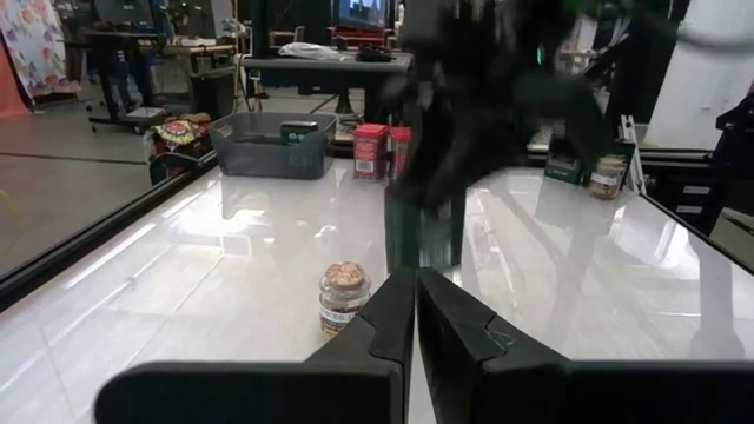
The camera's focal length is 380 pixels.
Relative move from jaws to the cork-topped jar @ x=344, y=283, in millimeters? left 37 millimeters / down 86 millimeters / forward 149 millimeters
